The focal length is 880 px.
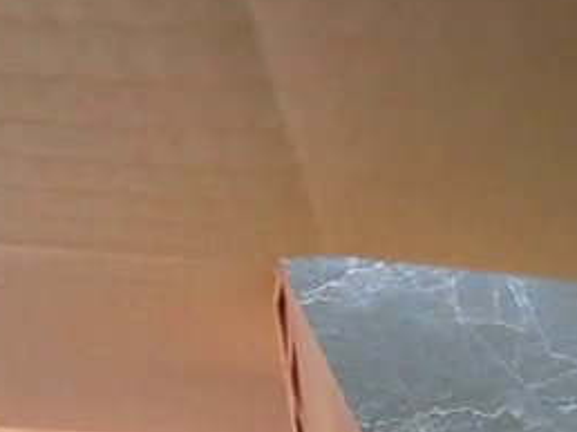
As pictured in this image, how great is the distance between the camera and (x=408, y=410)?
0.202 metres

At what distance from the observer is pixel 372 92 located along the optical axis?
0.175 ft

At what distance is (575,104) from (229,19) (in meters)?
0.022

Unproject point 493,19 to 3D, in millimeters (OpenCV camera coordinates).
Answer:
(11, -11, 48)

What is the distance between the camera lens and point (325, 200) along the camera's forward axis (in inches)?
2.55

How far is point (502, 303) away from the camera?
0.218 meters

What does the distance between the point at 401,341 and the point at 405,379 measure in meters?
0.012

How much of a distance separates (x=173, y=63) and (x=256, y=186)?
14 mm

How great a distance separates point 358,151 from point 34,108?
0.021 metres

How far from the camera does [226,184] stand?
0.063 meters

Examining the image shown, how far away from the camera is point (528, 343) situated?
207 millimetres

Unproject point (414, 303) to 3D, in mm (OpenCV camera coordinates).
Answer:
(33, 22, 225)

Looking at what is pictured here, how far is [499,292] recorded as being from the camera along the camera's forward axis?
8.69 inches

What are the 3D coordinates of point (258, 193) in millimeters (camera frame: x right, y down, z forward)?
(-2, -2, 64)

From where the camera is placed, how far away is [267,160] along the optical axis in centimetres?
6.0

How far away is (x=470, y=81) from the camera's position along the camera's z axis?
2.06 inches
